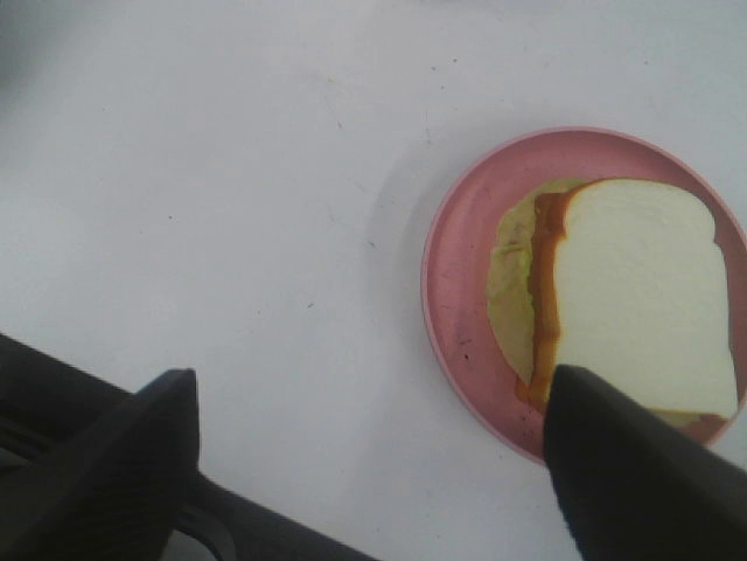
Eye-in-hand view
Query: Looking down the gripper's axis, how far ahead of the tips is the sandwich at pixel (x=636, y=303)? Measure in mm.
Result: 182 millimeters.
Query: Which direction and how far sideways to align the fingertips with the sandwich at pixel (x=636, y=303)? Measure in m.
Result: Right by 0.146 meters.
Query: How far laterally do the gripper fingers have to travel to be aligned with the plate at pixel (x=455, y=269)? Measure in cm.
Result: Right by 5.6 centimeters.
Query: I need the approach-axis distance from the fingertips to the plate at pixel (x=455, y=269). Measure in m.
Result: 0.230 meters.
